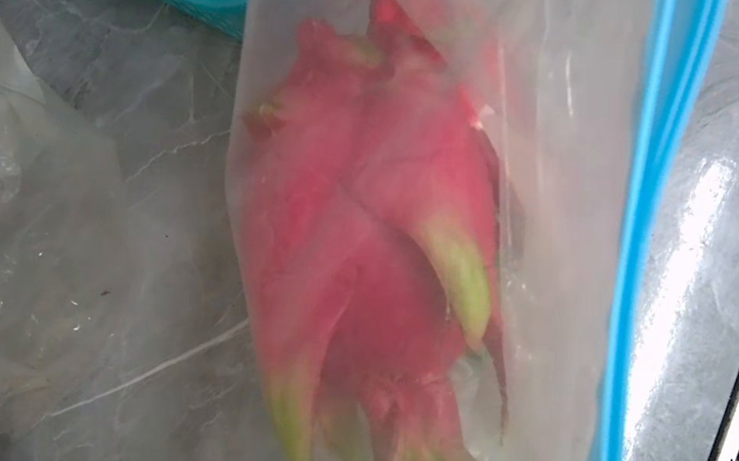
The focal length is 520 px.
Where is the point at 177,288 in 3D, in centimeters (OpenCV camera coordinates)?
(-11.3, 3.5, 32.7)

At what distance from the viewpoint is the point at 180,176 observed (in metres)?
0.344

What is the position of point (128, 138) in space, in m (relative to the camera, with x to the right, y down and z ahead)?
(-0.147, -0.050, 0.354)

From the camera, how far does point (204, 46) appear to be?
362 mm

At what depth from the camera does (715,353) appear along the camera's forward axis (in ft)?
0.915

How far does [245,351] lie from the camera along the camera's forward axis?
1.026 ft

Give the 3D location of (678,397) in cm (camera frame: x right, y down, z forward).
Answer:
(18.1, 9.1, 27.5)

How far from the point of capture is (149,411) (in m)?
0.311

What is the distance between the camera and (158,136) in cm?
35.2

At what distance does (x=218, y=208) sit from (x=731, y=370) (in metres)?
0.321

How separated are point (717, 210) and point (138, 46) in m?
0.375

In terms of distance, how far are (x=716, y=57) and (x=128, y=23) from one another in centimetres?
37.4

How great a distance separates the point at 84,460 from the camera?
0.309 m

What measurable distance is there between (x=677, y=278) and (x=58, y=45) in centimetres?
41.0

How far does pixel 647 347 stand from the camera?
0.285 m

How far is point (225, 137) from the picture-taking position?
347 mm

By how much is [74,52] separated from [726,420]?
0.453 metres
